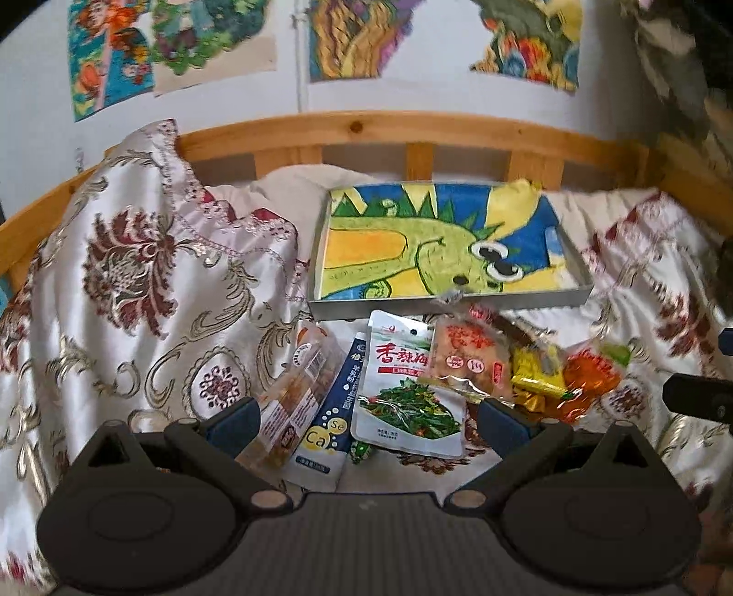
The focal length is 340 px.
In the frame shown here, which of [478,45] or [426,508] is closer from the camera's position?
[426,508]

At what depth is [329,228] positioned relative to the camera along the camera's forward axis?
1.660 feet

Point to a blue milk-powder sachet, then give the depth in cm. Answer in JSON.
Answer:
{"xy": [329, 427], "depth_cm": 27.2}

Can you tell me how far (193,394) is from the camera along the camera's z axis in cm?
24.7

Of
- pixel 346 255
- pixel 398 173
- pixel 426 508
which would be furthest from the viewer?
pixel 398 173

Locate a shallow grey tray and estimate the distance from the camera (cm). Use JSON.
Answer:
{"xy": [315, 271], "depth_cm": 42.5}

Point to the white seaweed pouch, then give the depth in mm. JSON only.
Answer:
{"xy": [406, 390], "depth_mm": 284}

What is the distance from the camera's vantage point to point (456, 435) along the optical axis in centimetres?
27.0

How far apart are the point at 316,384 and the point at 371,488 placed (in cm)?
9.9

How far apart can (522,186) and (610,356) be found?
0.346 m

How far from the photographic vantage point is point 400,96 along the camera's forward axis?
0.510m

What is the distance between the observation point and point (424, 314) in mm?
387

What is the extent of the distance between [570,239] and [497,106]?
1.011 ft

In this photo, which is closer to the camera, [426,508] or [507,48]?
[426,508]

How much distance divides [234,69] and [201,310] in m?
0.458

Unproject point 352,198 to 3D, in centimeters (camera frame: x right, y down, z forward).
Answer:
(-2.8, -19.6, 52.9)

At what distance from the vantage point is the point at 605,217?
455 millimetres

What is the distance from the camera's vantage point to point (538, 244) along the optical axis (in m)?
0.452

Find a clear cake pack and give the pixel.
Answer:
(292, 394)

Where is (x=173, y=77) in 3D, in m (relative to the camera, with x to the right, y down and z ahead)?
(-0.369, -0.457, 0.440)

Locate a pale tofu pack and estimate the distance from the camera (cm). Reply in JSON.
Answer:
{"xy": [467, 362], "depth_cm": 28.2}

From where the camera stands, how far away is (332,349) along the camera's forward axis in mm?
329
